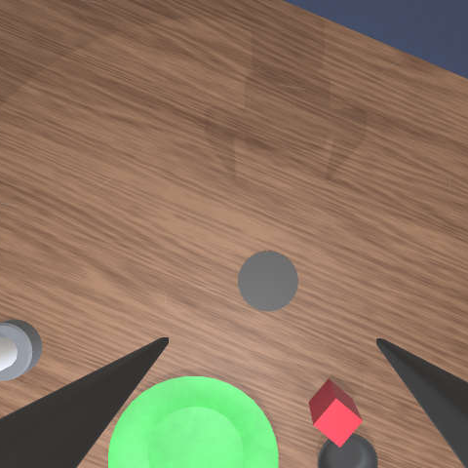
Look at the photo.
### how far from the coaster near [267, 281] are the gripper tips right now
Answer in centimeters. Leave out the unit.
28.8

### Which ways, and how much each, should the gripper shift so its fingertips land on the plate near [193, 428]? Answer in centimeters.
left: 12.8, down: 26.7 and forward: 28.0

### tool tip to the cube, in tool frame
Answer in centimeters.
right: 8.8, down: 20.9 and forward: 23.5

